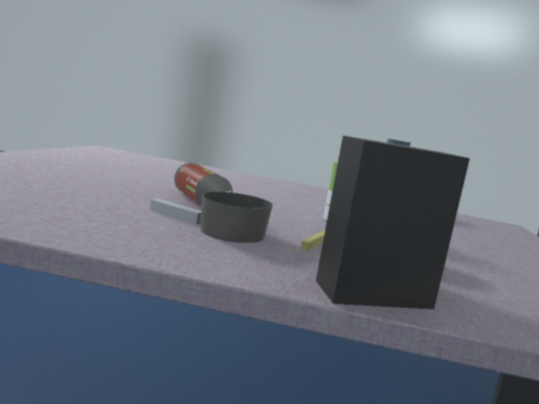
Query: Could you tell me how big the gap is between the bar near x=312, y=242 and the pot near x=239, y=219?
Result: 0.06 meters.
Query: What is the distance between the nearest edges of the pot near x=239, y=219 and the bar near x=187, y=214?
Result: 0.01 meters.
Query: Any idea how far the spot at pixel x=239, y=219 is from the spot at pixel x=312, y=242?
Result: 0.12 meters.
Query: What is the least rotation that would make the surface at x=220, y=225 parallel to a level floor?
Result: 85°.
